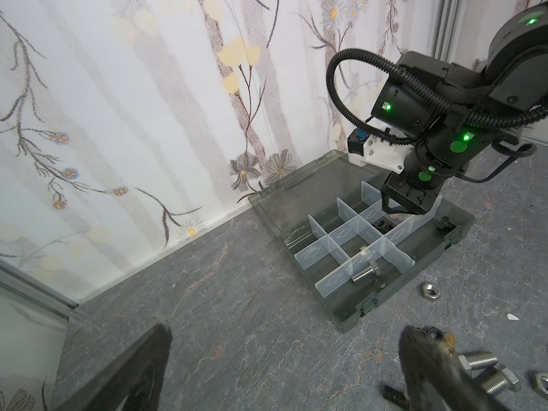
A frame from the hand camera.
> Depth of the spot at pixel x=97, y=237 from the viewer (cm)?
Close to 51 cm.
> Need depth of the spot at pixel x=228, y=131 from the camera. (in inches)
About 21 in.
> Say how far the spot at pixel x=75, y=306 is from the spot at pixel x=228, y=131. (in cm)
Close to 51 cm.
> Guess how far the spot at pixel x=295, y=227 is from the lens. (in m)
Looks like 0.48 m.
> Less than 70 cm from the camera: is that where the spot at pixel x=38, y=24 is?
yep
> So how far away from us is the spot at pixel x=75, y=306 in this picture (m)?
Its depth is about 0.54 m.
